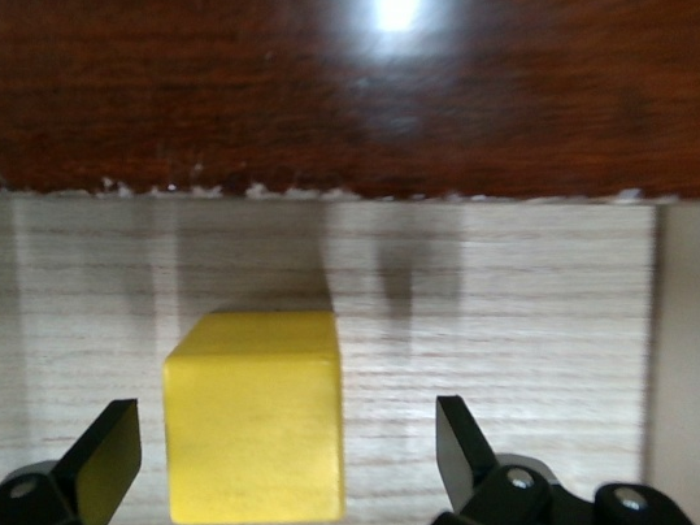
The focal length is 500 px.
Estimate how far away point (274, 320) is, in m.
0.174
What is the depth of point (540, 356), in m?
0.188
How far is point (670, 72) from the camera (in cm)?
9.5
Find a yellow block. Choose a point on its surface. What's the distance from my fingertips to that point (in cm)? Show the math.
Where the fingertips would meet: at (288, 406), depth ≈ 16.4 cm
Yellow block: at (253, 377), depth ≈ 13.9 cm
Forward = object depth − fingertip depth = 13.9 − 16.4 = -2.5 cm
Right of the fingertips ≈ -0.8 cm
Down from the fingertips ≈ -1.7 cm
Straight-line distance = √(forward² + right² + down²) = √((-2.5)² + (-0.8)² + (-1.7)²) = 3.1 cm
